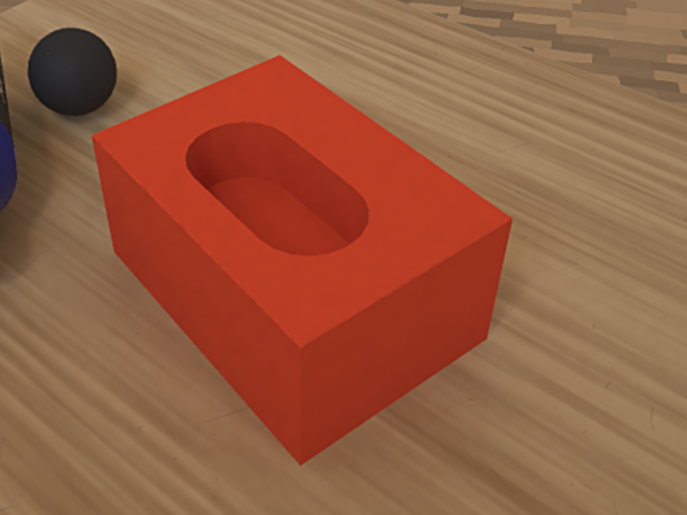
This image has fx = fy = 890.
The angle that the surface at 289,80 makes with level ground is 0 degrees.
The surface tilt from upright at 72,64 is 41 degrees.
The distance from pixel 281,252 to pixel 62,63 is 17 centimeters.
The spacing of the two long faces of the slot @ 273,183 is 4 centimeters.
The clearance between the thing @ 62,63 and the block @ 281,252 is 7 centimeters.
